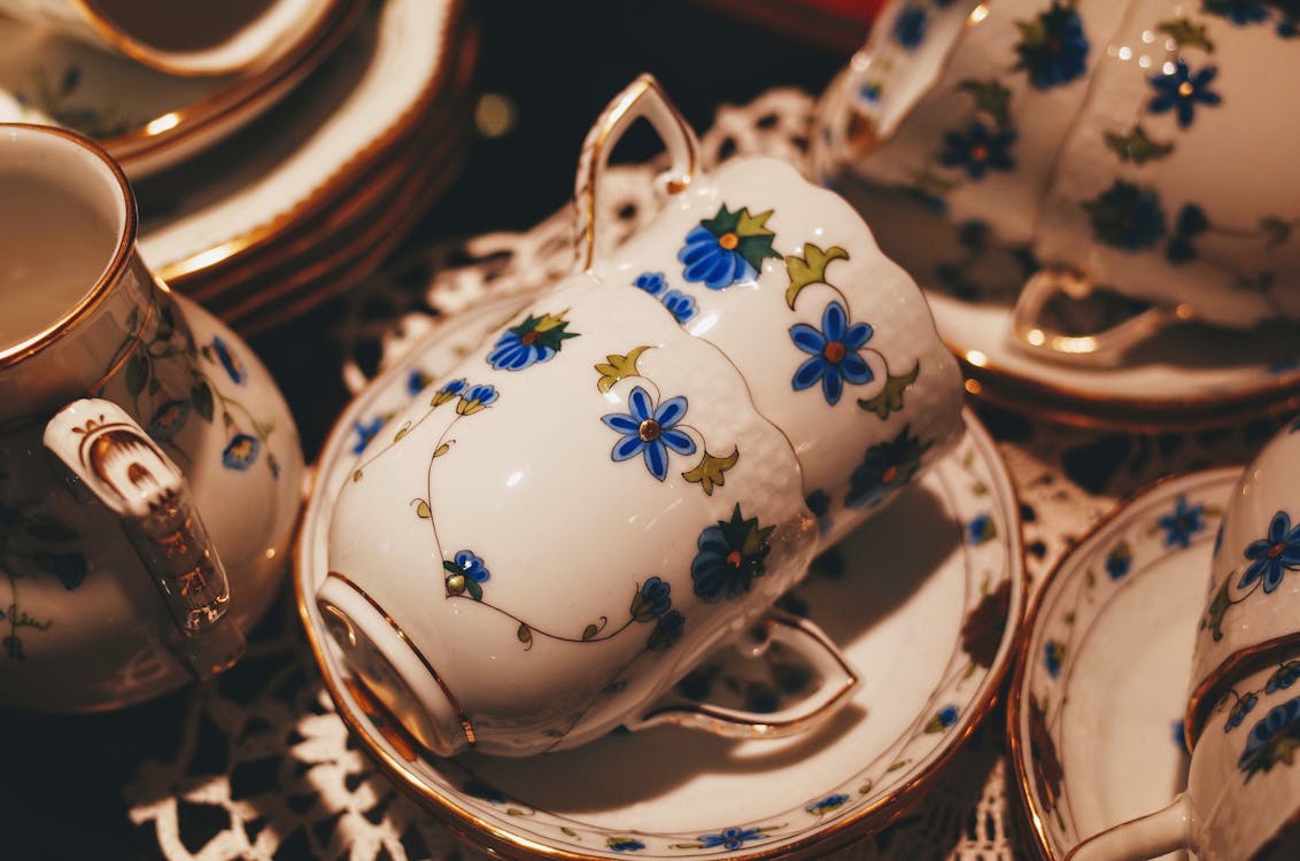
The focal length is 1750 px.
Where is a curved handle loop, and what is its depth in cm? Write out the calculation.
Pixel: (154, 525)
Endpoints: (78, 400), (234, 660)
Apparent size = √((234 − 78)² + (660 − 400)²) = 303 px
Physical size ≈ 5.3 cm
Depth = focal length × physical size ÷ apparent size = 1750 × 5.3 ÷ 303 = 30.6 cm
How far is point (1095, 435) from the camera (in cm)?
43.2
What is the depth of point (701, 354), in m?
0.334
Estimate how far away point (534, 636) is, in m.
0.321
